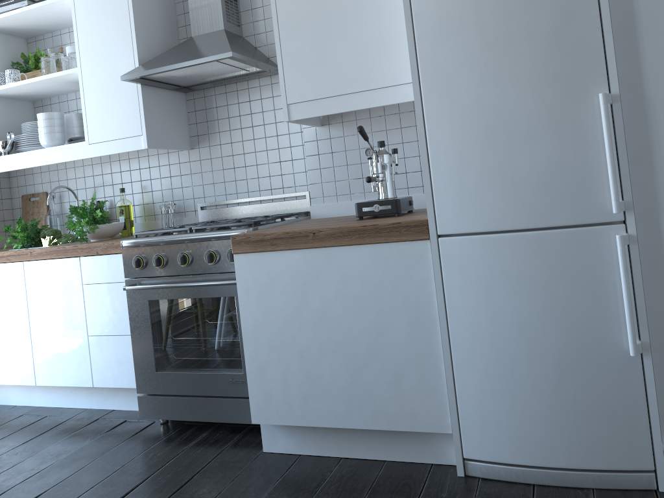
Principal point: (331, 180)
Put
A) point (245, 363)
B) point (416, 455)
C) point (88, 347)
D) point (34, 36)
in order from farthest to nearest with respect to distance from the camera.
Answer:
point (34, 36)
point (88, 347)
point (245, 363)
point (416, 455)

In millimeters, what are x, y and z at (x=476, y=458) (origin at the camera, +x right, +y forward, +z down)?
(483, 1903, 924)

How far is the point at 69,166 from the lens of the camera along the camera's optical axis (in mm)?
3615

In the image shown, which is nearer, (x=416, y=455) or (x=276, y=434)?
(x=416, y=455)

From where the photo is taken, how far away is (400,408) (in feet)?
6.58

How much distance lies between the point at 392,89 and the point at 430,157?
0.48 metres

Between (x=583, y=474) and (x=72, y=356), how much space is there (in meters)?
2.45

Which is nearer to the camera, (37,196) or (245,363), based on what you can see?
(245,363)

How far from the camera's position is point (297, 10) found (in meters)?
2.45

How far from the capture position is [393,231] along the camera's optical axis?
1.99 m

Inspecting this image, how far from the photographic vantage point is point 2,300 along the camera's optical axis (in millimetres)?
3155

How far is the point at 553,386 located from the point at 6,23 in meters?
3.46

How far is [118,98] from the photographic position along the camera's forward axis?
299cm

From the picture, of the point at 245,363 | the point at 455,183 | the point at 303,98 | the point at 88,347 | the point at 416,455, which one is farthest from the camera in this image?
the point at 88,347

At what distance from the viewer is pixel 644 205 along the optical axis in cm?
177

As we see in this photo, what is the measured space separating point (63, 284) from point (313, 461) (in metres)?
1.66

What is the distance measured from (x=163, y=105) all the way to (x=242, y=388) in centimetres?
154

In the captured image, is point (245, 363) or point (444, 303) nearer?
point (444, 303)

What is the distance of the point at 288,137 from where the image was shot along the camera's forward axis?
3059 mm

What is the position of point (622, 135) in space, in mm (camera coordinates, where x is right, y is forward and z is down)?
(880, 1727, -136)

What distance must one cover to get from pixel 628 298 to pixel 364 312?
0.85 m

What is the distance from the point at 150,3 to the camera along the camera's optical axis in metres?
3.08

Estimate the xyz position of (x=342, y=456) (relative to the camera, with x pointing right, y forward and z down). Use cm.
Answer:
(4, 216, 104)
